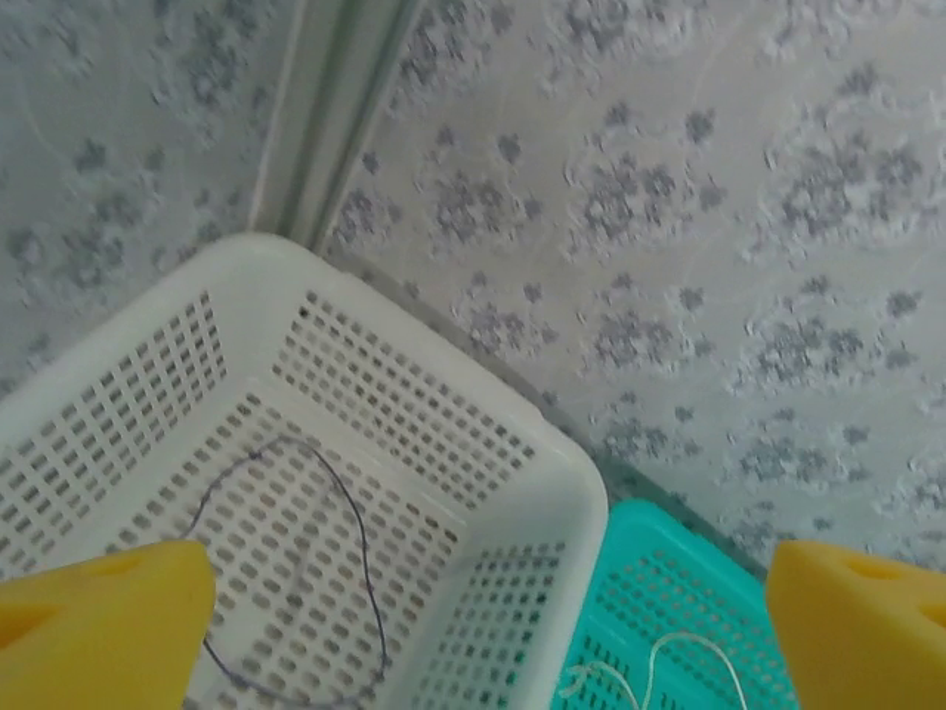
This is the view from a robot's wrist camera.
**Question:** After a vertical flip (top swapped with bottom), which half of the image would the wallpaper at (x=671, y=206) be in, left or right?
**Answer:** right

**Question:** To make more packing room between the gripper and the wallpaper, which direction should the wallpaper be pushed, as seen from the camera, left or right?
**Answer:** right

